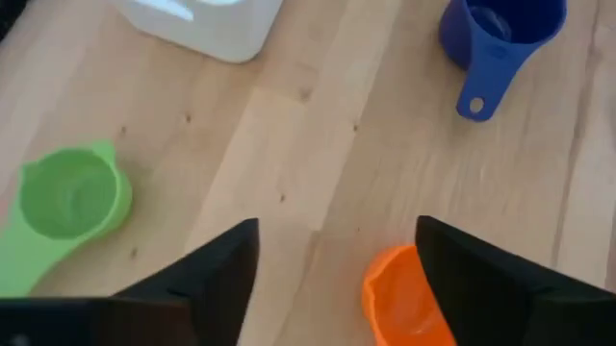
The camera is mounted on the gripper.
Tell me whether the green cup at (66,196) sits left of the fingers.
Yes.

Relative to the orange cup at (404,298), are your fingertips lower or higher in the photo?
Higher.

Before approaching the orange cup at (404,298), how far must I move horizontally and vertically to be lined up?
Right 60 mm, down 111 mm.

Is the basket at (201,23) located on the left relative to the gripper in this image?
Yes.

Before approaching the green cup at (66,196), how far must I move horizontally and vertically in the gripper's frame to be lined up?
Left 181 mm, down 32 mm.

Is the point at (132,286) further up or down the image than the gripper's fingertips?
Down.

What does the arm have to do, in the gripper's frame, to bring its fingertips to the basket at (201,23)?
Left 85 mm, up 81 mm, forward 139 mm.

